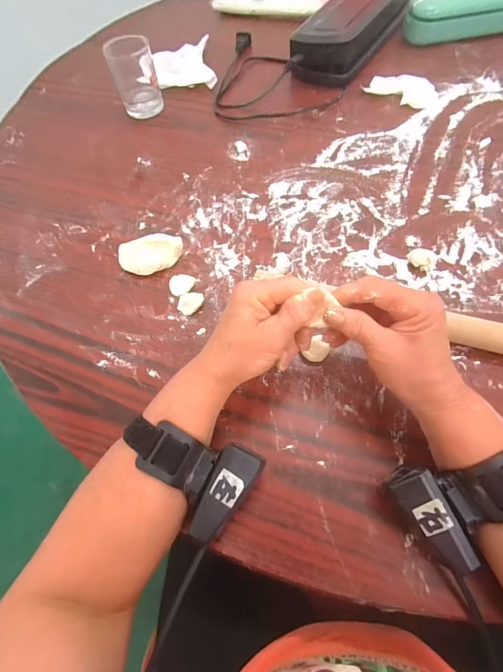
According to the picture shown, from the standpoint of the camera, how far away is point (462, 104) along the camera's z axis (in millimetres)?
503

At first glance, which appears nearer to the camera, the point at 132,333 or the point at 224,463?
the point at 224,463

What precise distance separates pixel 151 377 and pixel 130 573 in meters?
0.160

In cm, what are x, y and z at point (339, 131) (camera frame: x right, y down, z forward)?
(12.7, -29.6, 48.6)

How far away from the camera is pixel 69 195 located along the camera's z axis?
46.6 centimetres

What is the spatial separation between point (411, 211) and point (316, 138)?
183 mm

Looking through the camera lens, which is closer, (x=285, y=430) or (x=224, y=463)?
(x=224, y=463)

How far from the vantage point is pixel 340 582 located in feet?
0.817

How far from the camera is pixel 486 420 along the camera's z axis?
0.746 ft

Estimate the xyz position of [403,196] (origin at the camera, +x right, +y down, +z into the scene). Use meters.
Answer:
(0.191, -0.175, 0.421)

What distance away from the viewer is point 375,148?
0.466 meters

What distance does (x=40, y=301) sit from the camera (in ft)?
1.258

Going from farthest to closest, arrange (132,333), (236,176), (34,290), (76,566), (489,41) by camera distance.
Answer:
(489,41) > (236,176) > (34,290) > (132,333) > (76,566)

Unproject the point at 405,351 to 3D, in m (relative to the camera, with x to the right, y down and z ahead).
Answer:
(0.105, 0.011, 0.228)

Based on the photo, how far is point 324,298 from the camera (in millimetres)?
243

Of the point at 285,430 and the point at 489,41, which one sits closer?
the point at 285,430

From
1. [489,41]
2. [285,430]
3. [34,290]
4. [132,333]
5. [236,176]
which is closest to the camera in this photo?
[285,430]

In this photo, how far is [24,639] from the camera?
187 mm

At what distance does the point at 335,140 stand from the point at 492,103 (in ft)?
0.823

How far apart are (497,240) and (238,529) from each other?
40.6cm

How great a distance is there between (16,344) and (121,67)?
43.0cm

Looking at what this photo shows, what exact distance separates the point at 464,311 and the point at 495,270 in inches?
2.68

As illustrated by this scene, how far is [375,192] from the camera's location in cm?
42.6
